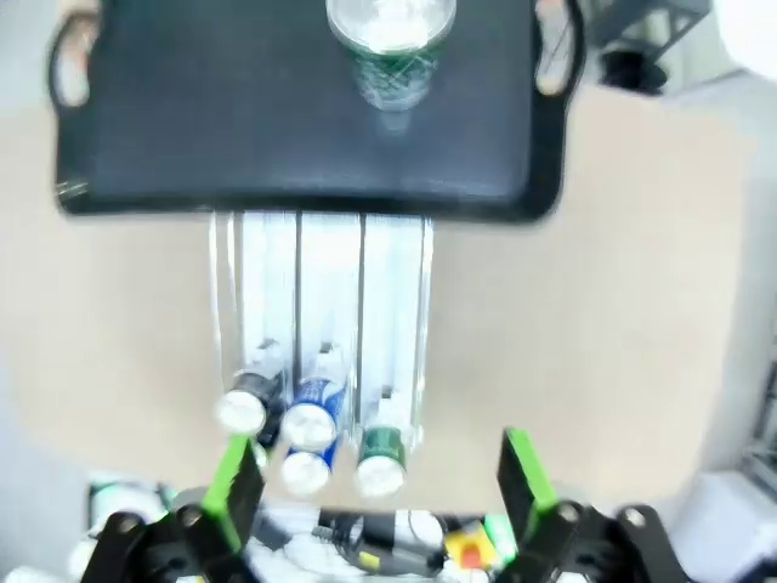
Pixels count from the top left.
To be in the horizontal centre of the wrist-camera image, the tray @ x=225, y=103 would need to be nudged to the right.
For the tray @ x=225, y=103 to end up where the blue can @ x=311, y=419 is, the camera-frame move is 5.2 cm to the right, 26.5 cm down and 10.7 cm forward.
